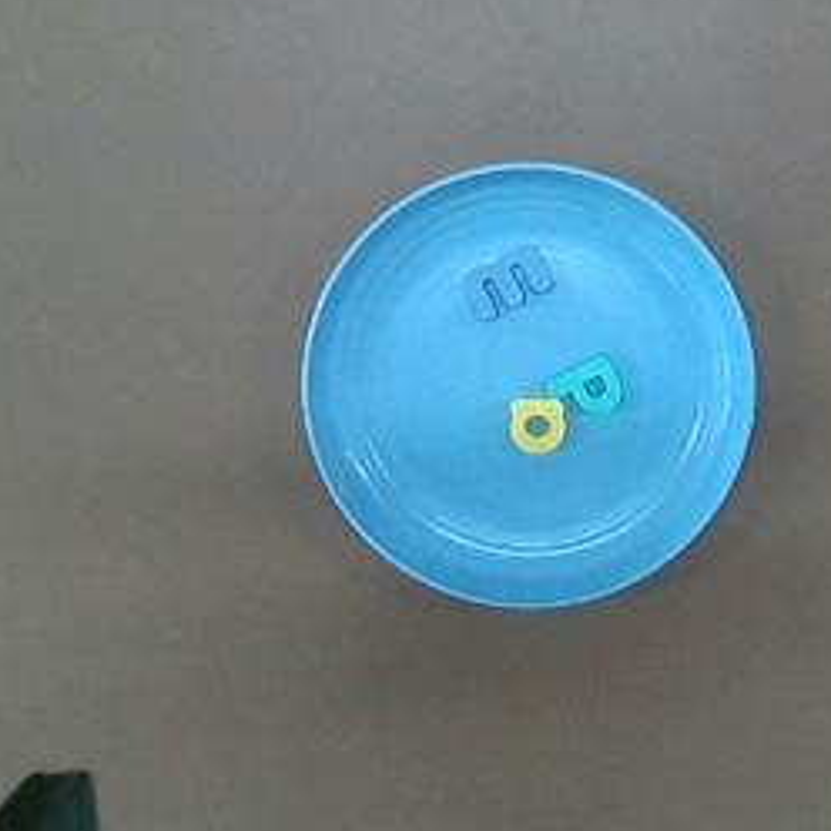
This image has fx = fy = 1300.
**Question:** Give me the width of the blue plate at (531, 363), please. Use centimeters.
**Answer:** Approximately 19.6 centimeters.

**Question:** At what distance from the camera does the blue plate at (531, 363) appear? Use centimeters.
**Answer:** Approximately 58.4 centimeters.

